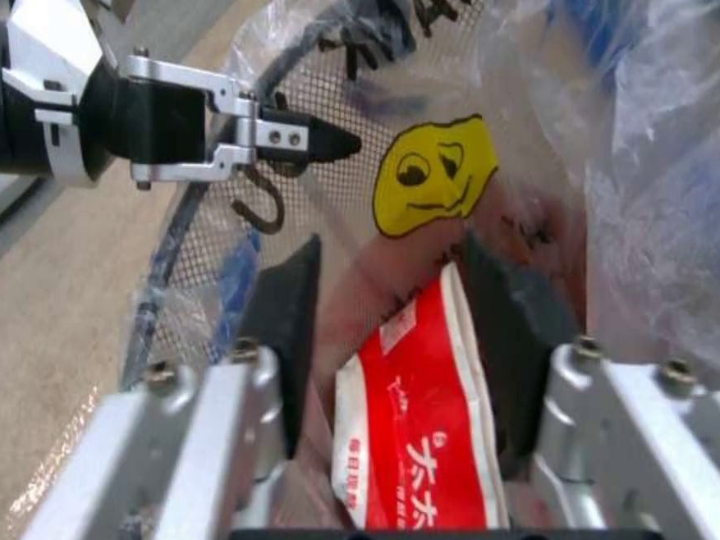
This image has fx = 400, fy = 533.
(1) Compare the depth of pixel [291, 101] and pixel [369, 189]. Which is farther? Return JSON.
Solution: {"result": "pixel [369, 189]"}
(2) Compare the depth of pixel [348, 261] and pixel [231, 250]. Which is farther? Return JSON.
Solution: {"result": "pixel [348, 261]"}
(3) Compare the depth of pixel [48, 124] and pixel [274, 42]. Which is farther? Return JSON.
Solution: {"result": "pixel [274, 42]"}
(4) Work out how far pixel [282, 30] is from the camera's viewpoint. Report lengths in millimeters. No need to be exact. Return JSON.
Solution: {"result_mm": 195}
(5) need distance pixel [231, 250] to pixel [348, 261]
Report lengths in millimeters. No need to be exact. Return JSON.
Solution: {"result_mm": 75}
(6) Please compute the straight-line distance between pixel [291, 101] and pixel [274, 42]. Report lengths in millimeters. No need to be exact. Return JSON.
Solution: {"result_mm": 22}
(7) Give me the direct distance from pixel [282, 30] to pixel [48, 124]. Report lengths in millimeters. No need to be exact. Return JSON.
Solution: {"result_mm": 102}
